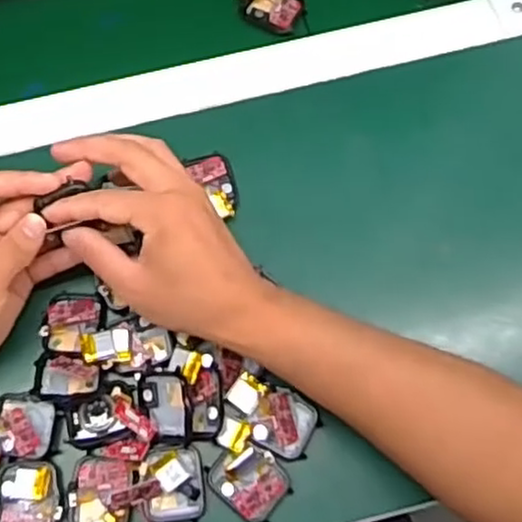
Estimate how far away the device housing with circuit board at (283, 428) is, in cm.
44.1
